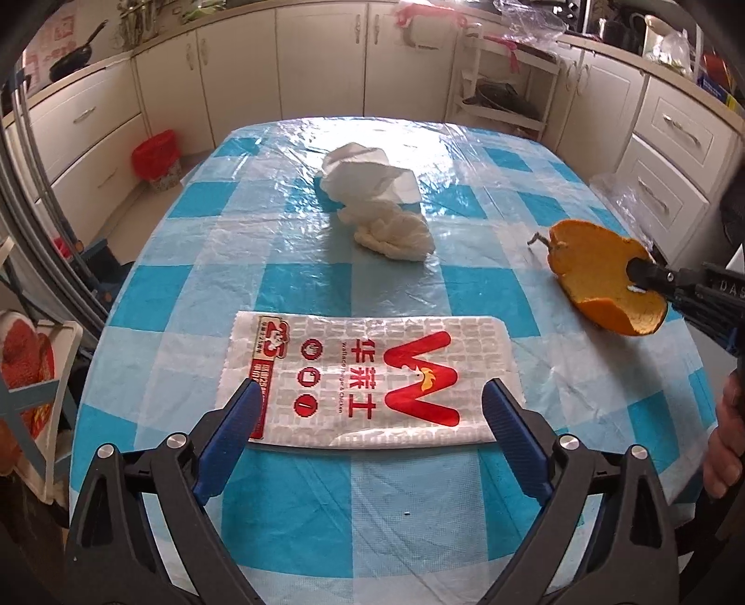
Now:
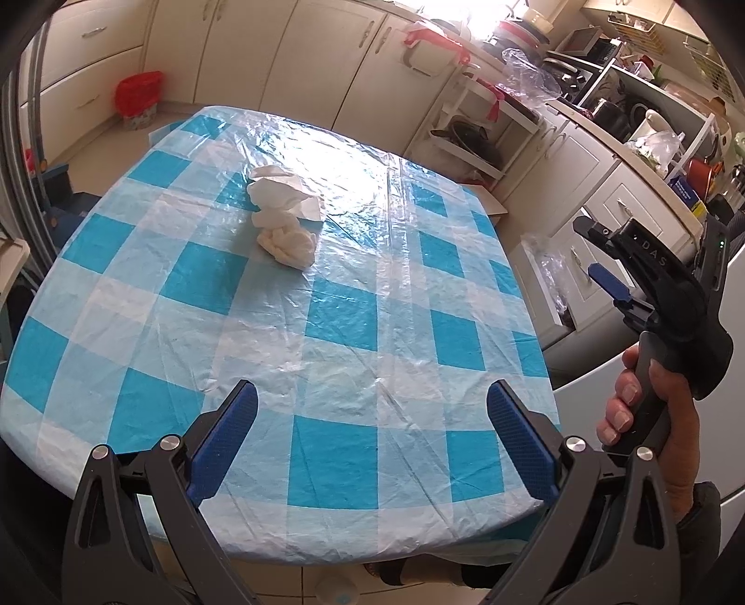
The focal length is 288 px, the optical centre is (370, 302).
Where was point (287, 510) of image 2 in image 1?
[490, 566]
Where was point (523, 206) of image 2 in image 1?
[577, 151]
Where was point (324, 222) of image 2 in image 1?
[421, 203]
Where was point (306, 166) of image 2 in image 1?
hidden
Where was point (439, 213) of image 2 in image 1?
[524, 169]
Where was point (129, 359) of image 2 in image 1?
hidden
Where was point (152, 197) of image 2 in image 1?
[204, 228]
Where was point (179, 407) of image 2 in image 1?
[317, 482]
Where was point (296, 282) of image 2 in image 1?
[422, 277]
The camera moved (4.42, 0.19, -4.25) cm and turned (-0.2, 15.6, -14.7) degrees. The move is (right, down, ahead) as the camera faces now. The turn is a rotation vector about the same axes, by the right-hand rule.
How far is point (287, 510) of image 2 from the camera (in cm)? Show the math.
Same point in image 1: (490, 566)
Lens distortion: too large to triangulate
Depth by eye ≈ 12.2 cm
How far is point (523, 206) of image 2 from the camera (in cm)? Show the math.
Same point in image 1: (577, 151)
Lens distortion: too large to triangulate
Depth by eye ≈ 93.9 cm
